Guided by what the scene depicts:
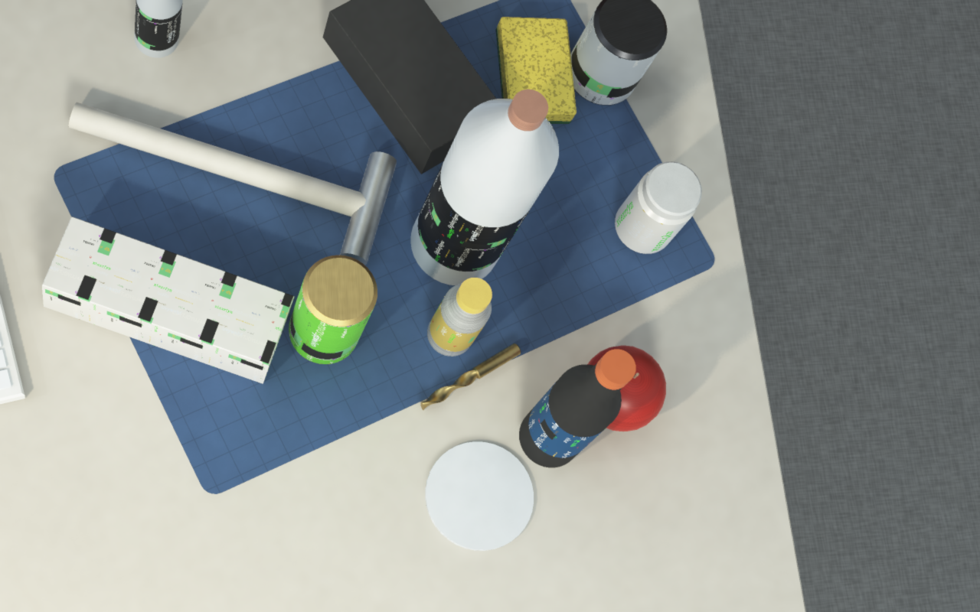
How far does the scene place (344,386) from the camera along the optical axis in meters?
1.612

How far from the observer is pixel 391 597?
5.115 feet

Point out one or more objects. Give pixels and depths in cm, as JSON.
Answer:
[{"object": "can", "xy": [332, 309], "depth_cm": 150.5}, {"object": "box", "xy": [407, 73], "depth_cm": 166.9}]

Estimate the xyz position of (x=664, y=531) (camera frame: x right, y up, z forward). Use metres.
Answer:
(0.164, -0.212, 1.634)

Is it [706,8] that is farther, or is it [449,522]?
[706,8]

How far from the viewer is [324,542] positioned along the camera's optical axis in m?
1.562

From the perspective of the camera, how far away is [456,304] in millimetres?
1554

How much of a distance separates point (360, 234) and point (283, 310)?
122 millimetres

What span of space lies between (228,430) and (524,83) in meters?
0.456

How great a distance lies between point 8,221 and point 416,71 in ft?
1.336

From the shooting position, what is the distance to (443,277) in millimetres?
1653

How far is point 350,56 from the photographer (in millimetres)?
1690

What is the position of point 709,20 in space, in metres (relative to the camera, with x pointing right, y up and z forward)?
(0.334, 0.435, 2.642)

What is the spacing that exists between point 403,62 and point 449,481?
1.330 ft

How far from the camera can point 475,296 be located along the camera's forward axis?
1.542 meters

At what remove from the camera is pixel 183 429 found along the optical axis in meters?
1.567

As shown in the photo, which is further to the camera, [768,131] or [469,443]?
[768,131]

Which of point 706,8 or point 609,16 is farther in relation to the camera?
point 706,8
